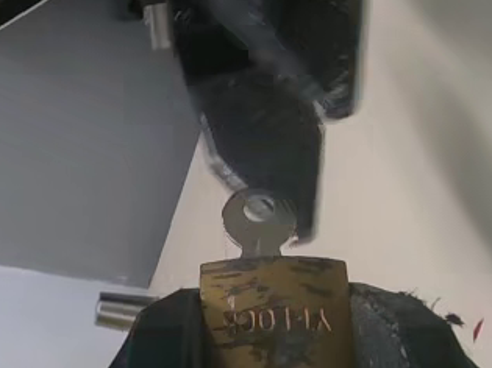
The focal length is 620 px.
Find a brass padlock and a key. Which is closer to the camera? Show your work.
Brass padlock: at (275, 329), depth ≈ 8.8 cm
Key: at (260, 222), depth ≈ 11.2 cm
Compare the depths: 8.8 < 11.2
Closer: brass padlock
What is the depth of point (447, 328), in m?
0.077
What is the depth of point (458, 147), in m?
0.207
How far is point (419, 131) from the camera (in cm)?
23.3
